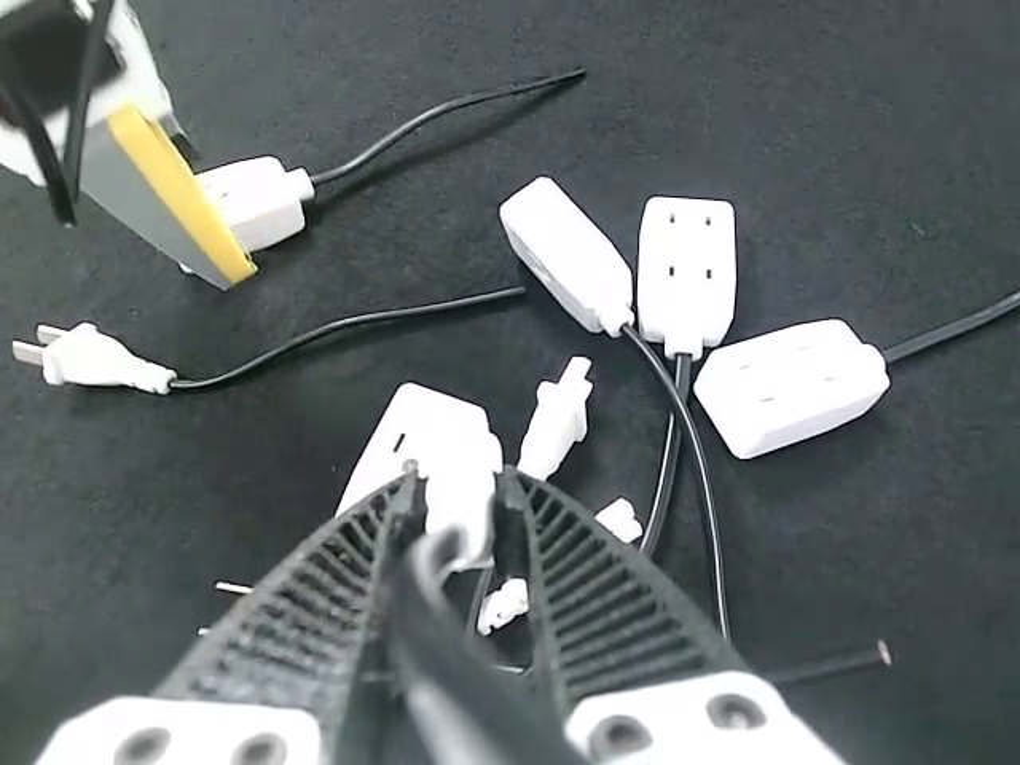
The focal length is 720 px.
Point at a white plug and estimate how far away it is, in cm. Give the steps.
Position in the image: (776, 389)
Edges: (708, 413), (879, 352)
Size in pixels = sqrt((879 - 708)^2 + (413 - 352)^2) = 182 px
Physical size ≈ 5.1 cm
Depth = focal length * physical size / size in pixels = 720 * 5.1 / 182 = 20.2 cm
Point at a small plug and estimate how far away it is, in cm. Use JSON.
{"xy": [558, 426], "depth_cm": 20.6}
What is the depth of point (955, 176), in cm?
25.6
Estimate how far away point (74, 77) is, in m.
0.17
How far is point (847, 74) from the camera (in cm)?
28.3
